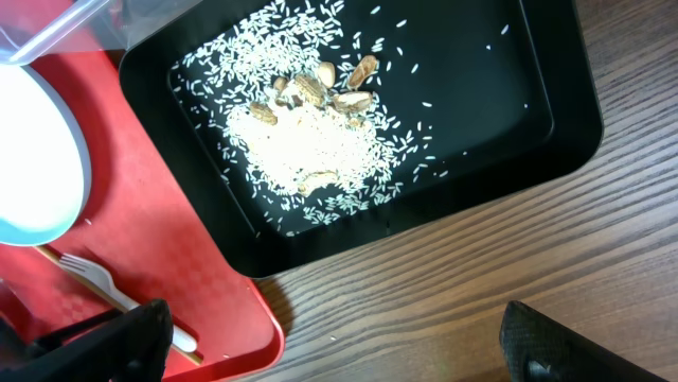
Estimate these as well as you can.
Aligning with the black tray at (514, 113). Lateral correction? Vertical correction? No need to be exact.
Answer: 0.12 m to the right / 0.02 m up
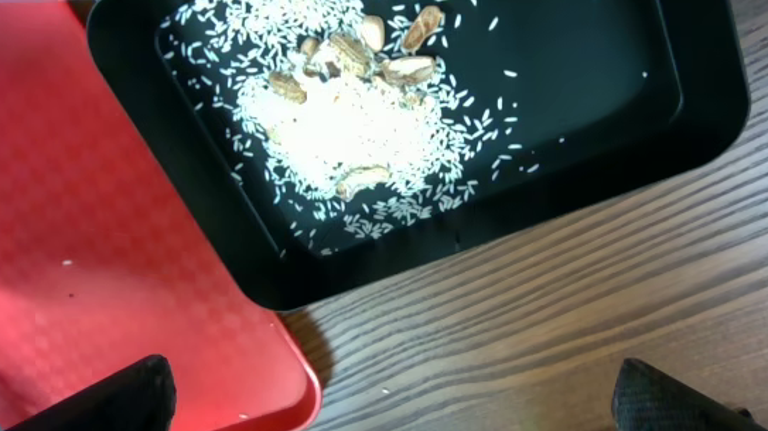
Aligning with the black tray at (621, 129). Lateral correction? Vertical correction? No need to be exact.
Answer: 0.12 m to the right / 0.01 m up
